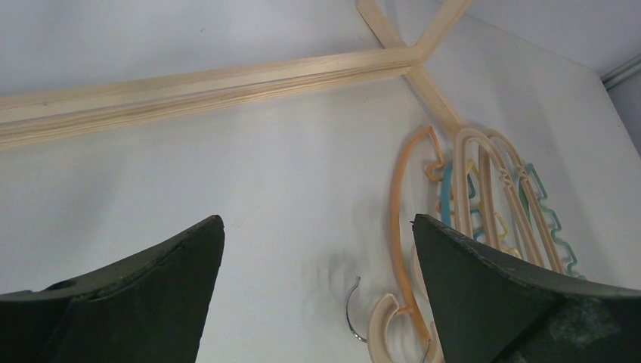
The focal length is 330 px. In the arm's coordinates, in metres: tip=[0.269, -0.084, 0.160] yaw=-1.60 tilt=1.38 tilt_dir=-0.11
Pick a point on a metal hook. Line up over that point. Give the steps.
Metal hook: at (357, 336)
Where the gripper would land: (250, 281)
Offset right in the picture ≈ 0.099 m
Offset up in the picture ≈ -0.041 m
Picture right, in the arm's axes = (cos(yaw), sin(yaw)) = (cos(-1.60), sin(-1.60)) = (-0.029, -1.000)
Picture up, in the arm's axes = (-sin(yaw), cos(yaw)) = (1.000, -0.029)
Move = offset right * picture right + offset up * picture up = 0.099 * (-0.029, -1.000) + (-0.041) * (1.000, -0.029) = (-0.044, -0.098) m
Target = tip + move = (0.269, -0.084) + (-0.044, -0.098) = (0.225, -0.182) m
Distance to move = sqrt((-0.044)^2 + (-0.098)^2) = 0.107 m
Lined up before the move (within 0.02 m)? 0.107 >= 0.02, so no
